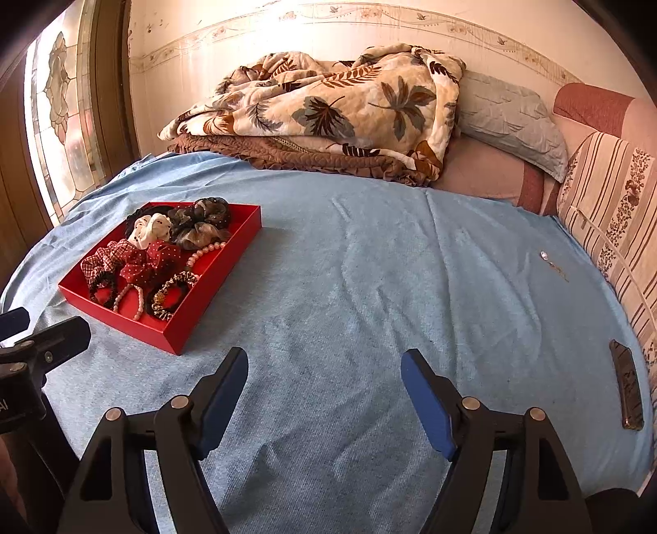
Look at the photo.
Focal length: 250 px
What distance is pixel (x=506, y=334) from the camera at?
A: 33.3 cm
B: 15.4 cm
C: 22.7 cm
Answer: C
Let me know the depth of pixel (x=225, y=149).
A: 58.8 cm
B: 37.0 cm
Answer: A
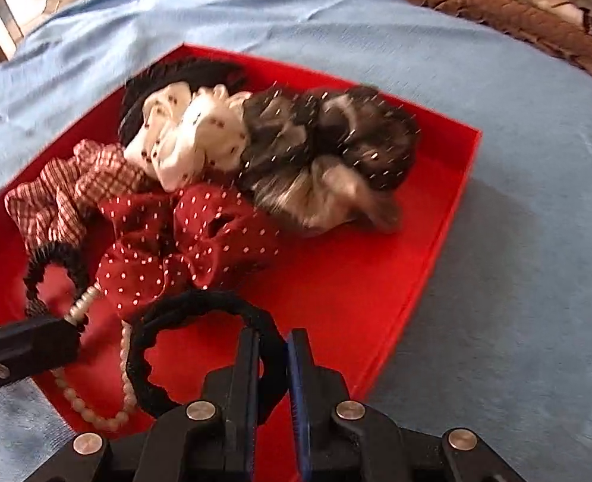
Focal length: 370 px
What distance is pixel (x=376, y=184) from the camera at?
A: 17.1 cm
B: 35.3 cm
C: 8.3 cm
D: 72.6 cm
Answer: A
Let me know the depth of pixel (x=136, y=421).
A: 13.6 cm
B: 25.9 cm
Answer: A
